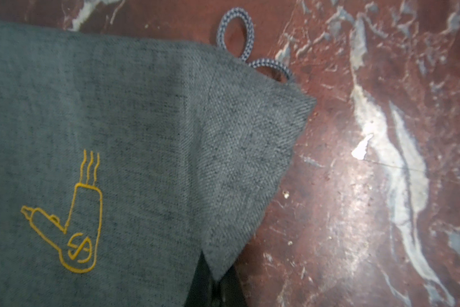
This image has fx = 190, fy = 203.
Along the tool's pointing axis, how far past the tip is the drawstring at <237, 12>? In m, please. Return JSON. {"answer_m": 0.047}
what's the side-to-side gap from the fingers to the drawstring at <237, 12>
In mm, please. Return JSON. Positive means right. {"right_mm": 11}
